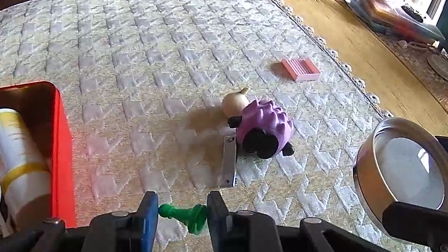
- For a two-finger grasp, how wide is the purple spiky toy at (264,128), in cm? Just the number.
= 5.0
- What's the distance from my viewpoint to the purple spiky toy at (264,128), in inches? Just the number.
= 10.4
